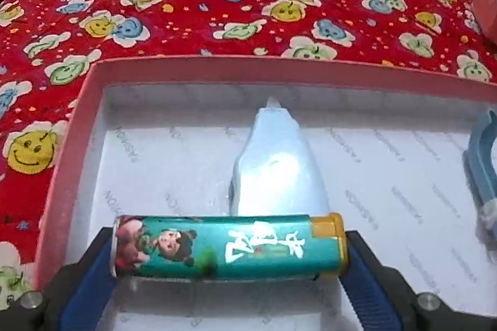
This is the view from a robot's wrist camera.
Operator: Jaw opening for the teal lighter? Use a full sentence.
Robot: A gripper closing on the teal lighter needs an opening of about 0.8 inches.
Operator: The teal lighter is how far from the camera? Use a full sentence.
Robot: Along the camera's viewing axis, the teal lighter is 3.9 inches out.
